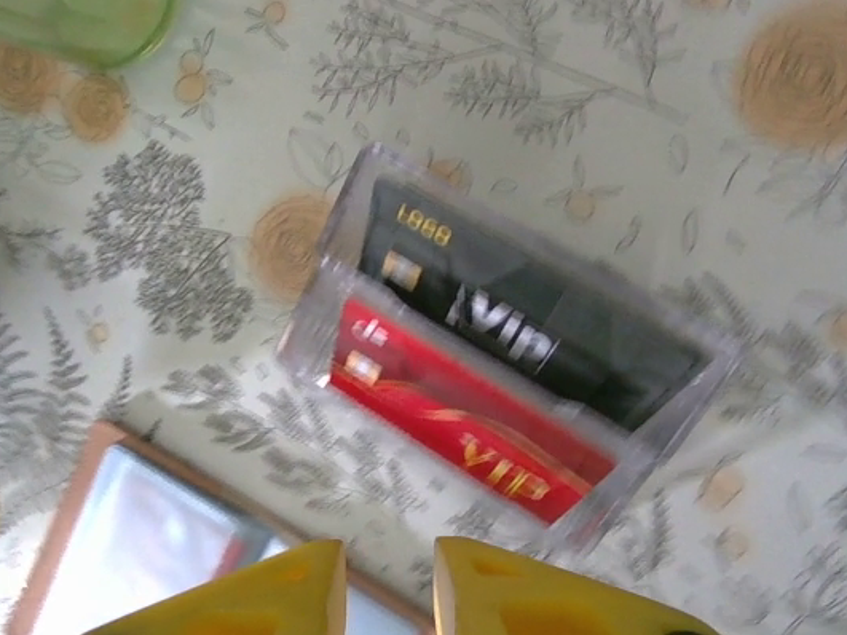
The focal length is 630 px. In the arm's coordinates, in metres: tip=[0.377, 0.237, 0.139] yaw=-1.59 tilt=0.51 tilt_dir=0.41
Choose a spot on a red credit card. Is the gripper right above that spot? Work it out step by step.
Red credit card: at (522, 452)
Spot straight below the gripper: (461, 454)
Offset right in the picture ~ 0.019 m
Offset up in the picture ~ 0.002 m
Picture right, in the arm's axes = (cos(yaw), sin(yaw)) = (cos(-1.59), sin(-1.59)) = (-0.019, -1.000)
Picture up, in the arm's axes = (-sin(yaw), cos(yaw)) = (1.000, -0.019)
Move = offset right * picture right + offset up * picture up = 0.019 * (-0.019, -1.000) + 0.002 * (1.000, -0.019) = (0.002, -0.019) m
New position = tip + move = (0.377, 0.237) + (0.002, -0.019) = (0.379, 0.218) m
Distance to move = sqrt(0.002**2 + (-0.019)**2) = 0.019 m
Lined up (within 0.02 m)? 0.019 < 0.02, so yes
